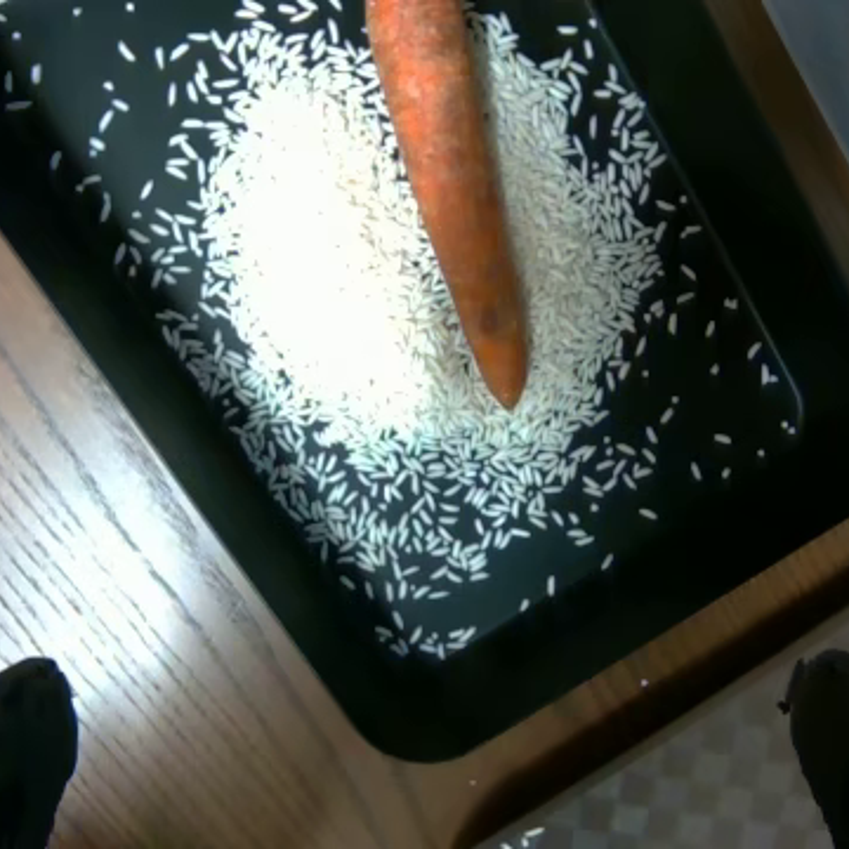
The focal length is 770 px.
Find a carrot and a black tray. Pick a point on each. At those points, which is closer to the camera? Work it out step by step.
Carrot: at (446, 140), depth ≈ 21.3 cm
Black tray: at (425, 706), depth ≈ 25.1 cm
Compare the depths: 21.3 < 25.1
Closer to the camera: carrot
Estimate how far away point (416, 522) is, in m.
0.25
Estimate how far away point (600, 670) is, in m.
0.23
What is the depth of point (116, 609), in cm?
25.5
